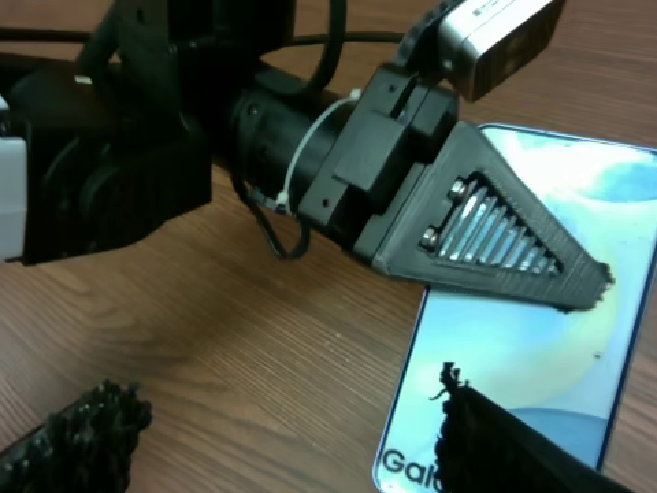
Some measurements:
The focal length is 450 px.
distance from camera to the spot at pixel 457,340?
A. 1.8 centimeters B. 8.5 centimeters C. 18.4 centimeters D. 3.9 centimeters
C. 18.4 centimeters
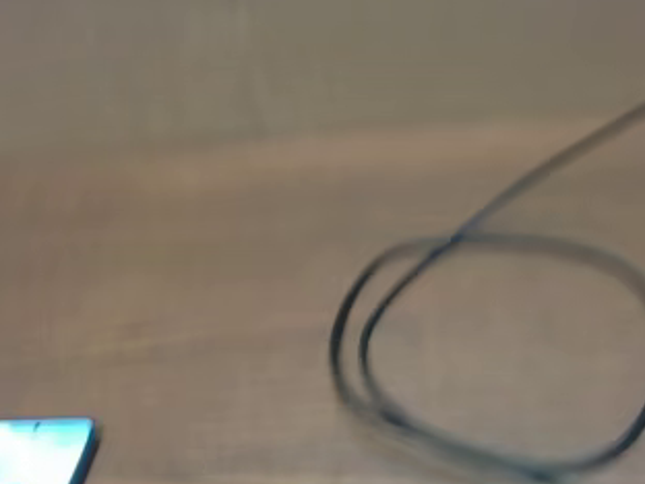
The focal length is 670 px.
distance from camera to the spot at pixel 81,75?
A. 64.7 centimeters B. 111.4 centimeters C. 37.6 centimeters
A. 64.7 centimeters
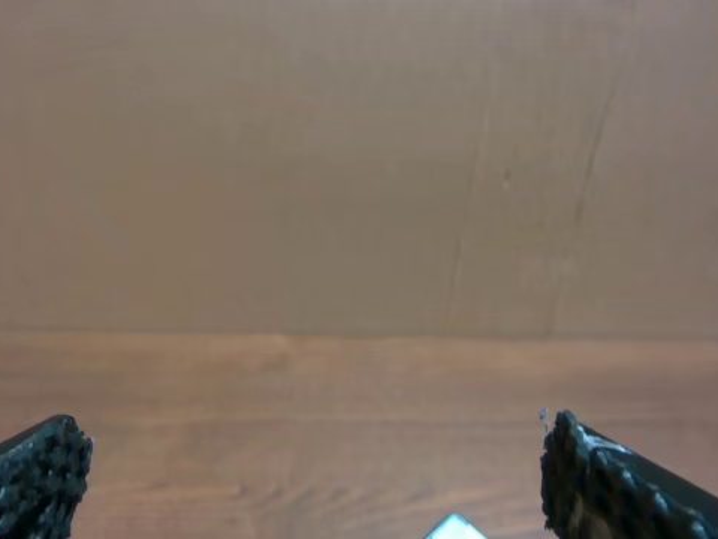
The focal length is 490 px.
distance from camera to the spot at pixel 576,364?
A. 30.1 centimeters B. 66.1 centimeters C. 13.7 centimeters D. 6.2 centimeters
B. 66.1 centimeters
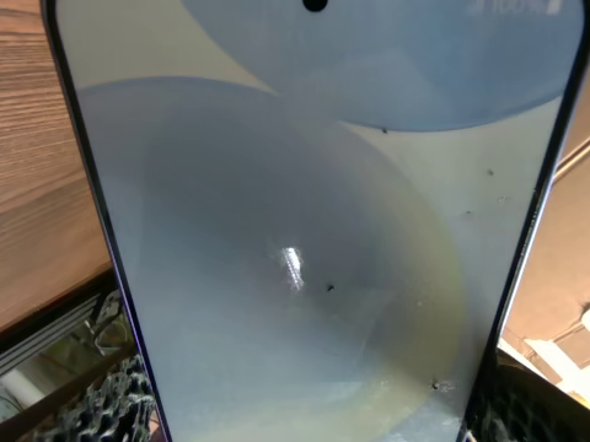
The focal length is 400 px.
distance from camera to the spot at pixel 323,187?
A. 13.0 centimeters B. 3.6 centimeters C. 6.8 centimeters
C. 6.8 centimeters
